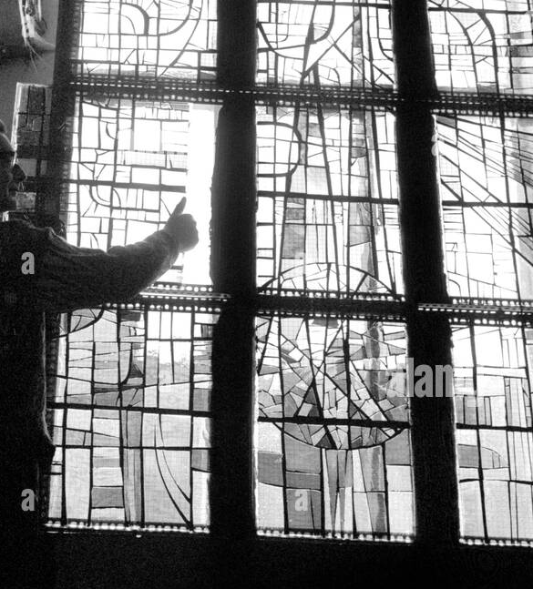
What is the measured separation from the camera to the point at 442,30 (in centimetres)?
427

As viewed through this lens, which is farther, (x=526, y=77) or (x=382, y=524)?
(x=526, y=77)

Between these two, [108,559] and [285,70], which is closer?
[108,559]

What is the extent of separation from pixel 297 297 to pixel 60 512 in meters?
1.02

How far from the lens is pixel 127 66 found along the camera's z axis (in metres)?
4.01

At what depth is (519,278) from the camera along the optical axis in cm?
396

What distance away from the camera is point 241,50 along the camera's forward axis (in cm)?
408

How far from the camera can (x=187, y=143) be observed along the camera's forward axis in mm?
3967

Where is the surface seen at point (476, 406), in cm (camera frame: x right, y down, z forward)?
(66, 35, 378)

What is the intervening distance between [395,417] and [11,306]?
5.60 ft

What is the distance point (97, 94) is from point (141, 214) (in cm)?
49

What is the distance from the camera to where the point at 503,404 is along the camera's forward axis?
149 inches

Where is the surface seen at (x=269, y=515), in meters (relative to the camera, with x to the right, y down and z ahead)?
(0.00, 0.67, 3.56)

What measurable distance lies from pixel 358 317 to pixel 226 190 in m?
0.61

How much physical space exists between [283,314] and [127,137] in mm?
828

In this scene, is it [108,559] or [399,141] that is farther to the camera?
[399,141]

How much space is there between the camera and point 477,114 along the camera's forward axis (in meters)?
4.15

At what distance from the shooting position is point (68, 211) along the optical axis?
3770 millimetres

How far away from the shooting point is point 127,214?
3807mm

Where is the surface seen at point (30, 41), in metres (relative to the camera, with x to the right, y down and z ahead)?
(-0.89, -0.96, 4.22)

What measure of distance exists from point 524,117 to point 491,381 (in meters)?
1.01
